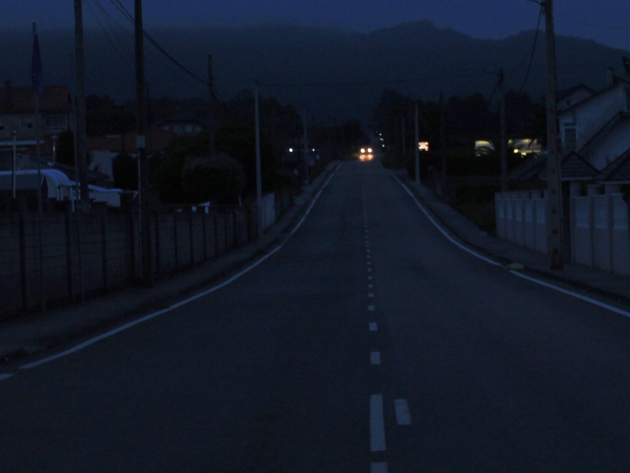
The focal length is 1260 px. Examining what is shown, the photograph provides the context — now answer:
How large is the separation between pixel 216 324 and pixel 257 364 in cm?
696

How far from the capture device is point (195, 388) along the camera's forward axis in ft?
45.5

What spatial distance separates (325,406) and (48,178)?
39456 mm

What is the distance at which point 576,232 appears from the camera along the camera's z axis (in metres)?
42.0

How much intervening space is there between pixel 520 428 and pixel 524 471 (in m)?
1.76

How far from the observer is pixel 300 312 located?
24.8 metres

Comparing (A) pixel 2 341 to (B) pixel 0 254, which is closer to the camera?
(A) pixel 2 341

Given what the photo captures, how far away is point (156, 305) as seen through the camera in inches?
1178

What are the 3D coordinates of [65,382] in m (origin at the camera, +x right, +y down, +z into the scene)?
(-2.86, 1.68, 14.88)

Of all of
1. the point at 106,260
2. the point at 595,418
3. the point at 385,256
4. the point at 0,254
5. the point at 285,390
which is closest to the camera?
the point at 595,418

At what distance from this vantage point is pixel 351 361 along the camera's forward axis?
15904 millimetres

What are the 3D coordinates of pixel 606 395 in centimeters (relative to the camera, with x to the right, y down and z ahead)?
(286, 156, 1231)

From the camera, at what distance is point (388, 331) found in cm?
1989

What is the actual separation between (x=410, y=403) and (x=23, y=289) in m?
14.9

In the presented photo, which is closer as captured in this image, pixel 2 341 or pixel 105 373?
pixel 105 373

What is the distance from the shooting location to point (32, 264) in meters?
26.1

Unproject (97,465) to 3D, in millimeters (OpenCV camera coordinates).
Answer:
(-1608, 1694, 9612)

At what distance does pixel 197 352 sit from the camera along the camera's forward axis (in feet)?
58.3

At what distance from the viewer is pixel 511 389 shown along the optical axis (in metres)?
12.9

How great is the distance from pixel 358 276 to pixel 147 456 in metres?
28.2

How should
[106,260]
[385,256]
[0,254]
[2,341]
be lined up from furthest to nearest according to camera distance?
[385,256]
[106,260]
[0,254]
[2,341]

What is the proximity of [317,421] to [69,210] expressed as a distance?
2616 cm

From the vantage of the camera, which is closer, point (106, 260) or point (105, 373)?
point (105, 373)
